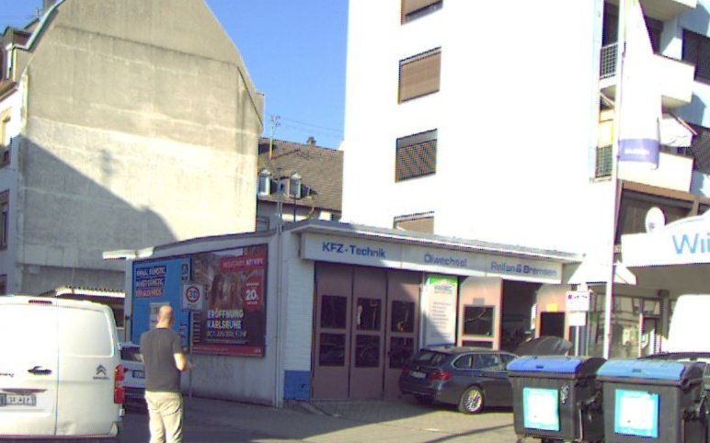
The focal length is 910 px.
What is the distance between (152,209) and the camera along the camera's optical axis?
40.8 metres

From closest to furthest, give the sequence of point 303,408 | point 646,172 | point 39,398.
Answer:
1. point 39,398
2. point 303,408
3. point 646,172

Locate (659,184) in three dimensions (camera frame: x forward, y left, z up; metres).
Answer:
(27.96, -8.40, 0.89)

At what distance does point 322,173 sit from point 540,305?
45.9m

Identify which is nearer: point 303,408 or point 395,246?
point 303,408

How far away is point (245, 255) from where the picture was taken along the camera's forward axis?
880 inches

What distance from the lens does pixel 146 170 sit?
134 feet

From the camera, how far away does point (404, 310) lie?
2387 cm

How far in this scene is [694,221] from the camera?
24.3 meters

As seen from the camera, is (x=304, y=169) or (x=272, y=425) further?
(x=304, y=169)

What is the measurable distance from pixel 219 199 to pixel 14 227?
1029cm

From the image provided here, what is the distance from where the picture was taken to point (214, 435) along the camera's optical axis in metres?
13.7

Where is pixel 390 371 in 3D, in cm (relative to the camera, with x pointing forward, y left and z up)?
(2315, -87, -365)

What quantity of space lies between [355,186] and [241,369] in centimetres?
1333

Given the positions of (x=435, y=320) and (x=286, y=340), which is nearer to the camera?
(x=286, y=340)

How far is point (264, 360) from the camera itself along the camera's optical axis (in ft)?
70.3

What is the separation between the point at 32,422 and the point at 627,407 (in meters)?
8.58

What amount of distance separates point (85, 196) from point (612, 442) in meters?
29.6

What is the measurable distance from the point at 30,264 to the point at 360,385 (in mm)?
19890

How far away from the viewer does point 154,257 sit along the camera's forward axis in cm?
2604

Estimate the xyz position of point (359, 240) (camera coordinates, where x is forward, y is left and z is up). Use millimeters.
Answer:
(22430, -50, -453)

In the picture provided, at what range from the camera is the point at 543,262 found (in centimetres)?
2672

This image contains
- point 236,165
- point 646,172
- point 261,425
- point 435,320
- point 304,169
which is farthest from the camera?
point 304,169
